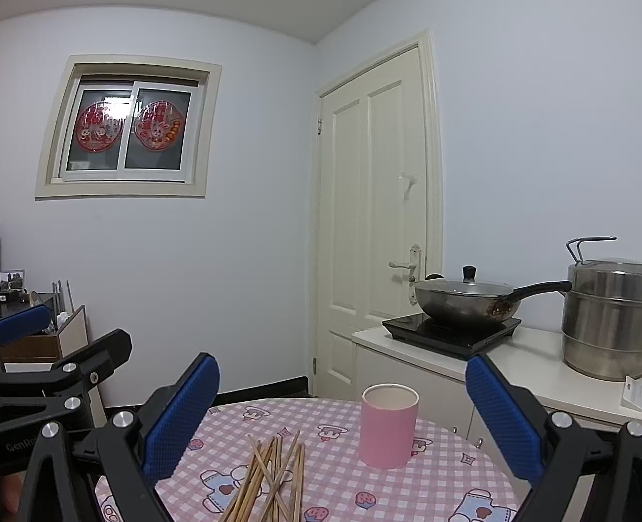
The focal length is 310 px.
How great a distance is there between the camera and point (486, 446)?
1.532 ft

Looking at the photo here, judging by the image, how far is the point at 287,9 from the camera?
151.0cm

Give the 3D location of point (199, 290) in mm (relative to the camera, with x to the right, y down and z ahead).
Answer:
(-684, 164, 1619)

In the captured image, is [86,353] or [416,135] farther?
[416,135]

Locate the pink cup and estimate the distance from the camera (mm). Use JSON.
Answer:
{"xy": [388, 426], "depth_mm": 353}

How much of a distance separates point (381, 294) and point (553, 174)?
933 mm

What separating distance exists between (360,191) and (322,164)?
16.39 inches

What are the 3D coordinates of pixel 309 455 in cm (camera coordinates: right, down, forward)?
(-2.2, 29.4, 39.7)

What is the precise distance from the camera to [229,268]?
5.612 feet

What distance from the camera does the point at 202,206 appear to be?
5.281 ft

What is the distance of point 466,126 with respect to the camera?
3.319ft

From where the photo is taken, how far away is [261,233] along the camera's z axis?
5.929 feet

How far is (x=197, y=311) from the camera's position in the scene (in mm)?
1615

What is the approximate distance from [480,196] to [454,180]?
0.445 ft

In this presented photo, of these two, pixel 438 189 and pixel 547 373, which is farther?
pixel 438 189

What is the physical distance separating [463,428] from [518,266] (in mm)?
602

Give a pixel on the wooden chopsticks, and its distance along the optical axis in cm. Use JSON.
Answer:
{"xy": [269, 494], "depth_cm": 29.9}

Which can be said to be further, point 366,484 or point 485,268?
point 485,268

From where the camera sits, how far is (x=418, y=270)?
4.047 feet
